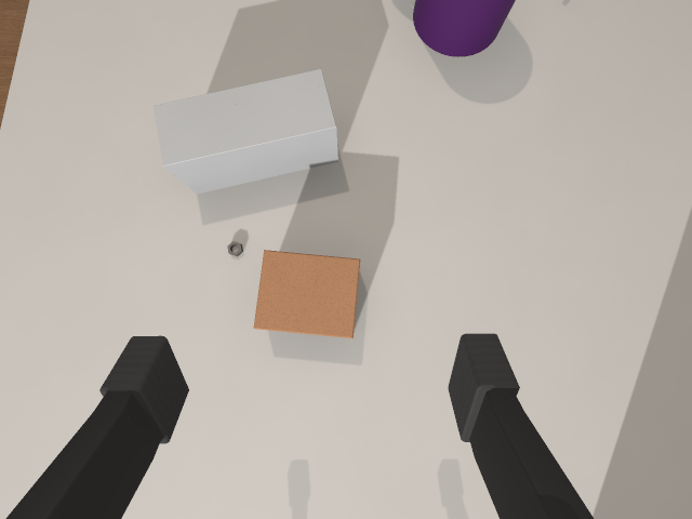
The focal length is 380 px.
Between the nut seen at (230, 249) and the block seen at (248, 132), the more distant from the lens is the nut.
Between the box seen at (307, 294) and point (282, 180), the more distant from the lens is point (282, 180).
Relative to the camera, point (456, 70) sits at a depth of 30.1cm.
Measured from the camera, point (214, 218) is 28.2cm away.
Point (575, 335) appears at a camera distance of 26.7cm.
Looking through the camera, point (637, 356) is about 26.5cm away.
